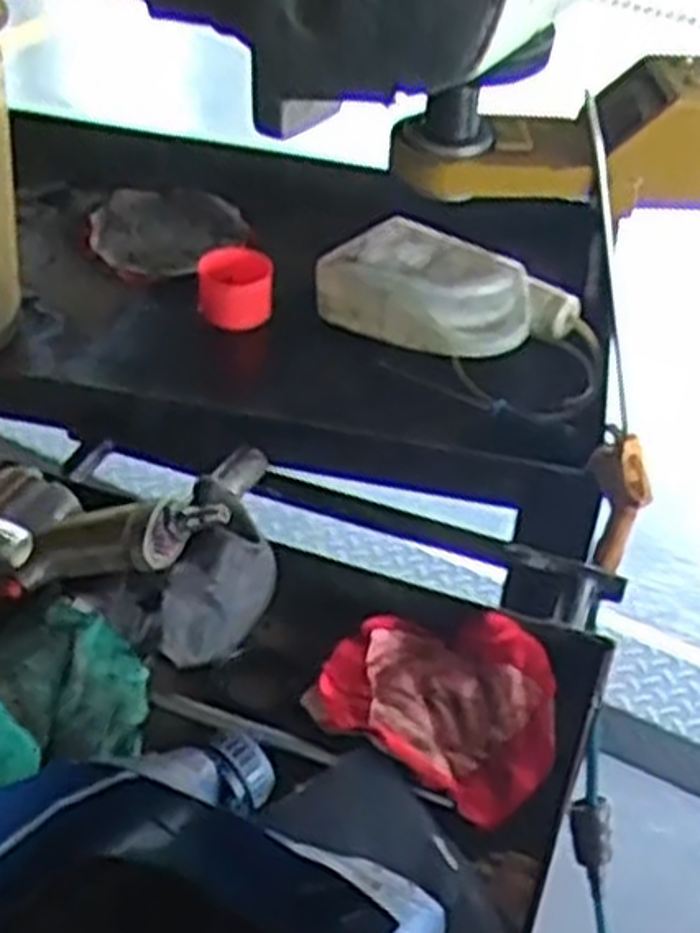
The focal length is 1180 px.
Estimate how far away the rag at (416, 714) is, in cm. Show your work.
Edges: (342, 638), (550, 771)
True span: about 15.7 cm
Span in pixels = sqrt((550 - 342)^2 + (771 - 638)^2) = 247 px
Distance = focal length * true span / span in pixels = 1180 * 15.7 / 247 = 75.0 cm
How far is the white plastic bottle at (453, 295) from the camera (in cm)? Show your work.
Edges: (328, 251), (592, 339)
True span: about 25.4 cm
Span in pixels = sqrt((592 - 328)^2 + (339 - 251)^2) = 278 px
Distance = focal length * true span / span in pixels = 1180 * 25.4 / 278 = 107.8 cm
